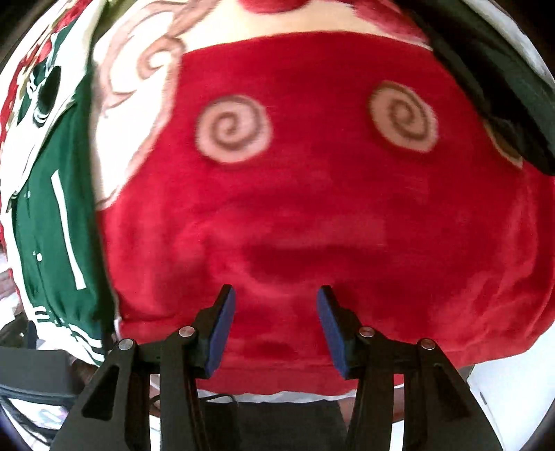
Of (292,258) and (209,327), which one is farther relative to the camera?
(292,258)

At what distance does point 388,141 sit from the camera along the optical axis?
10.5 cm

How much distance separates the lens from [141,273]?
0.418ft

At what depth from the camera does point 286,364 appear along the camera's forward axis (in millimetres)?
123

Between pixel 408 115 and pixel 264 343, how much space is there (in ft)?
0.58

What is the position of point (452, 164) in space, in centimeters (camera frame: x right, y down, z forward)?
(12.1, -4.7, 10.2)

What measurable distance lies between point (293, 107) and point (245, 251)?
0.09m

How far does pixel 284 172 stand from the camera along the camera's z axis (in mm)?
111

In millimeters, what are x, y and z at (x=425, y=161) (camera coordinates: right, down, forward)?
(95, -46, 105)

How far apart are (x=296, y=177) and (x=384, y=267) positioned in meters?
0.07

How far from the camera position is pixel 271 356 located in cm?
12.4

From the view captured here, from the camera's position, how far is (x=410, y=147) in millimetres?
105

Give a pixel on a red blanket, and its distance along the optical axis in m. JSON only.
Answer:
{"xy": [312, 215], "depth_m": 0.113}

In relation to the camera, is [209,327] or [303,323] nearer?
[209,327]

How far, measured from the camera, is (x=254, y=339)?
12.4 centimetres

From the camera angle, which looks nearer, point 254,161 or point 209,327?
point 209,327

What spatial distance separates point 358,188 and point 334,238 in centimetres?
3.1

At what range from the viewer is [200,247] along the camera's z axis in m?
0.12
